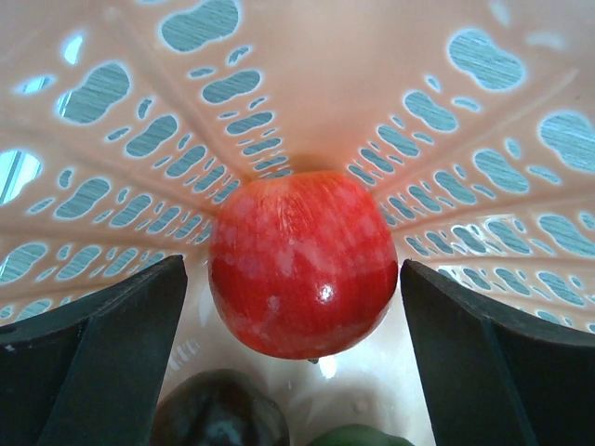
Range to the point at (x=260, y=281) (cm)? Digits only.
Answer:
12
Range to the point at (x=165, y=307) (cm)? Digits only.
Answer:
13
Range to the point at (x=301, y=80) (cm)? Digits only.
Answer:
9
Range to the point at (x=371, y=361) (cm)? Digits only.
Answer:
20
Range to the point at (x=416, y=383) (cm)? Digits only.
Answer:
20
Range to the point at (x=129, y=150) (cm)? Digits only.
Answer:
9
